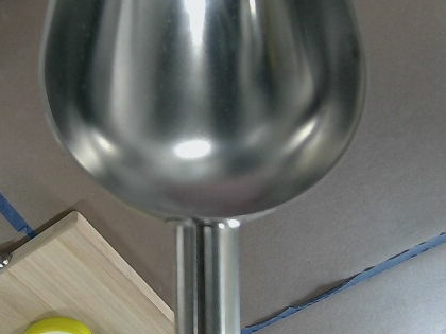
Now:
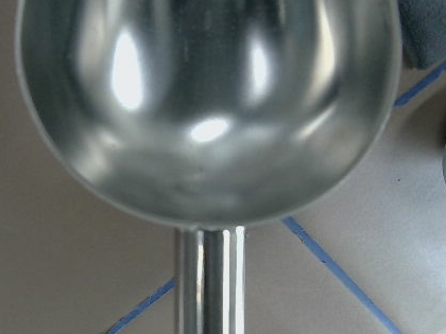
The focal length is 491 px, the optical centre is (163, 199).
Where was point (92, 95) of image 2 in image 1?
moved
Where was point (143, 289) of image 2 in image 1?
[411, 238]
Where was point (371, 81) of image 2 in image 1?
moved
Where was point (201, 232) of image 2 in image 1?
moved
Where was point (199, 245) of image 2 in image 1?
moved
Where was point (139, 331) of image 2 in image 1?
[378, 290]
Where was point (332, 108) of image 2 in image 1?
moved
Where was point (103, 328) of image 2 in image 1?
[349, 273]
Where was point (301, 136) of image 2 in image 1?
moved
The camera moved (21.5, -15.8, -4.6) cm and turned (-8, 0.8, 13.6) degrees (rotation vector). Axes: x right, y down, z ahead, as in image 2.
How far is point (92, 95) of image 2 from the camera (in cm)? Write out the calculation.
In image 1: it moved, so can't triangulate
Estimated depth ~ 13.4 cm
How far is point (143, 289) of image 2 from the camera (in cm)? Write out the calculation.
In image 1: (411, 238)
Lens distortion: small
With the camera's turn undone = (411, 238) rotated by (8, -0.8, -13.6) degrees = (398, 111)
Shift in x = 398 - 143 = 255 px
Pixels from centre = 398 - 163 = 235 px
Depth = (focal length * move right - pixels from centre * move ahead) / shift = (491 * 21.5 - 235 * (-4.6)) / 255 = (10556.5 - (-1081)) / 255 = 11637.5 / 255 = 45.6 cm
